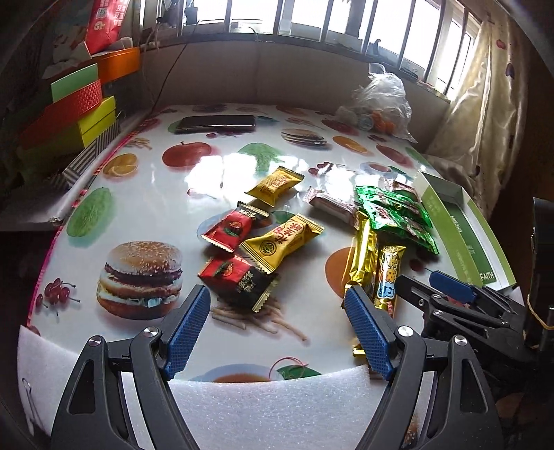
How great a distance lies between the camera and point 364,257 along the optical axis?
0.186m

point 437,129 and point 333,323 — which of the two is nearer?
point 333,323

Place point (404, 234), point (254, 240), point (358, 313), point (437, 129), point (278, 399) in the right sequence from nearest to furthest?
point (358, 313) < point (278, 399) < point (254, 240) < point (404, 234) < point (437, 129)

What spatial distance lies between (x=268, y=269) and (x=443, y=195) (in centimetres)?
39.8

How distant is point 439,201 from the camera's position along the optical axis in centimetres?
26.0

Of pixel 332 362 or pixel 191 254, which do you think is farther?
pixel 191 254

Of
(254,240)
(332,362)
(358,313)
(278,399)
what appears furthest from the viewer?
(254,240)

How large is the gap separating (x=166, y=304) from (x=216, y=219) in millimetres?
104

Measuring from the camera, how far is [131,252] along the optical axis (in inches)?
7.09

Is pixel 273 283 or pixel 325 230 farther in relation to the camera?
pixel 325 230

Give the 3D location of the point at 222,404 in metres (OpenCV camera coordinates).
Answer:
(-0.037, 0.119, 0.109)

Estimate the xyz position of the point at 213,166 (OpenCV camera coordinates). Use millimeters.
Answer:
(-89, -94, 288)

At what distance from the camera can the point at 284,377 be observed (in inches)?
5.21

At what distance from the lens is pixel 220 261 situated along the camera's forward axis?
18.5cm

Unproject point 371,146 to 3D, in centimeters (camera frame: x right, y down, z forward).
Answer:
(21.8, -19.5, 42.5)

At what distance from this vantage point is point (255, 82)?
0.499 meters

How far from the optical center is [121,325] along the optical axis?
0.134 metres

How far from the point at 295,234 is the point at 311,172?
0.147 m

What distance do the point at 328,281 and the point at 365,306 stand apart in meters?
0.104

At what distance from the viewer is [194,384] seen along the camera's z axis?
117mm

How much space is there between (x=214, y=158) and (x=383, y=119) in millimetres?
478

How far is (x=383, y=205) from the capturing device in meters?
0.263

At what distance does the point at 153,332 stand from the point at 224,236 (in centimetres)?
13.1
